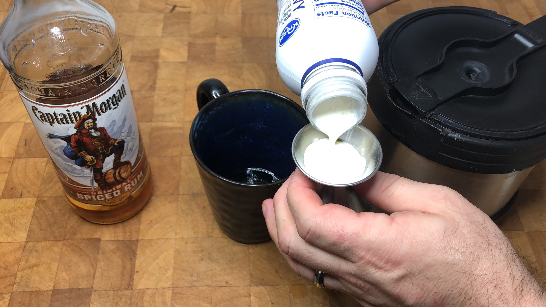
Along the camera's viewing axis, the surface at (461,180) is 341 millimetres out.
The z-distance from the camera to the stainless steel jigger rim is 323 millimetres.
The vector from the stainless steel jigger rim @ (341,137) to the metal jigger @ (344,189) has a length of 30 millimetres.
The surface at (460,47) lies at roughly 350 millimetres from the camera.
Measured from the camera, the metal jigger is 322 millimetres away.
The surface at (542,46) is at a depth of 348 millimetres.
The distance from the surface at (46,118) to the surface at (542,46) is 299 millimetres.
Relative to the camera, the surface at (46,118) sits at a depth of 320 millimetres.
